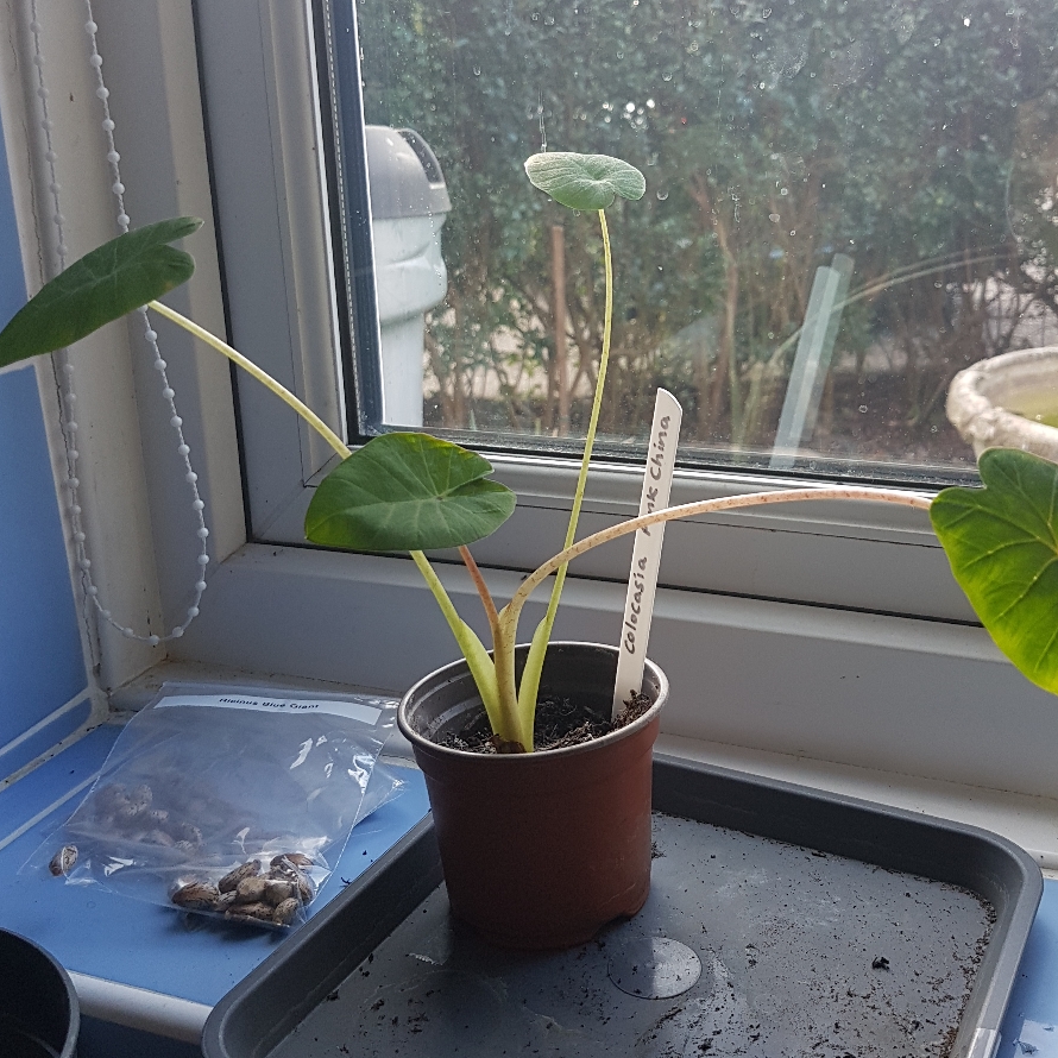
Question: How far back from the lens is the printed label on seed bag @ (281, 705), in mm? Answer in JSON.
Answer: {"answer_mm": 781}

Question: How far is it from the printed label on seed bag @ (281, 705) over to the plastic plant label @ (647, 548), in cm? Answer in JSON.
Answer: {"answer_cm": 21.8}

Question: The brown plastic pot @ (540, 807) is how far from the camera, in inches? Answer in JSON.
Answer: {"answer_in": 24.3}

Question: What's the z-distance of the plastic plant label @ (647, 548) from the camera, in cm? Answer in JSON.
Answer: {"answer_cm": 64.2}

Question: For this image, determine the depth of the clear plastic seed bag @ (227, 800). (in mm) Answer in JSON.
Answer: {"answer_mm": 733}

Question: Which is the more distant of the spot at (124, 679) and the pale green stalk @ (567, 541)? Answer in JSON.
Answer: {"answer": "spot at (124, 679)"}

